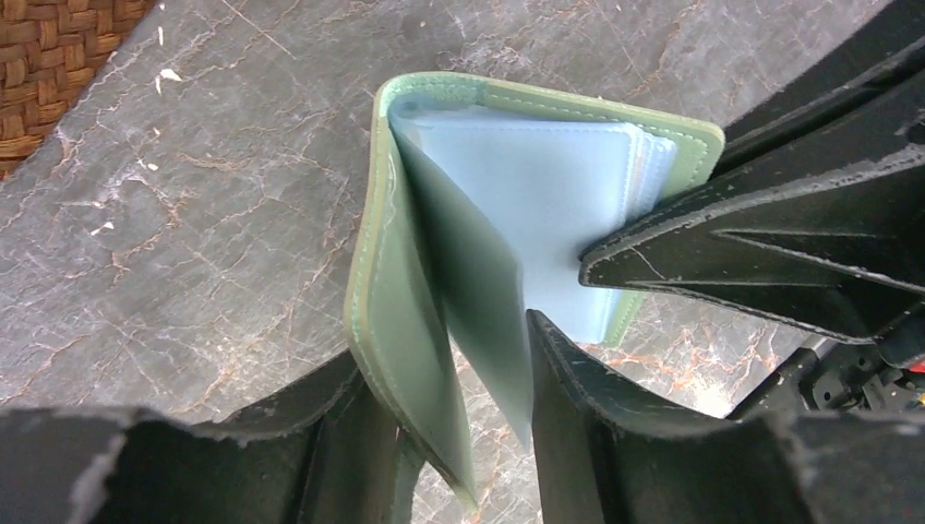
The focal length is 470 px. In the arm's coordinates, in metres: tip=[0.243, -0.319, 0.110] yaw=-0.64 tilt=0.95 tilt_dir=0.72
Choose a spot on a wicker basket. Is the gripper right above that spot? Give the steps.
Wicker basket: pixel (62, 35)
Where the gripper would land: (412, 306)
Offset right in the image: about -0.137 m
Offset up in the image: about 0.104 m
Image right, in the arm's axes = (cos(yaw), sin(yaw)) = (cos(-0.64), sin(-0.64)) = (0.802, -0.597)
Image up, in the arm's axes = (-sin(yaw), cos(yaw)) = (0.597, 0.802)
Move = offset right * image right + offset up * image up = -0.137 * (0.802, -0.597) + 0.104 * (0.597, 0.802) = (-0.048, 0.165) m
Target = tip + move = (0.243, -0.319) + (-0.048, 0.165) = (0.195, -0.154) m
Length of the move = sqrt((-0.048)^2 + 0.165^2) = 0.172 m
Lined up (within 0.02 m)? 0.172 >= 0.02, so no
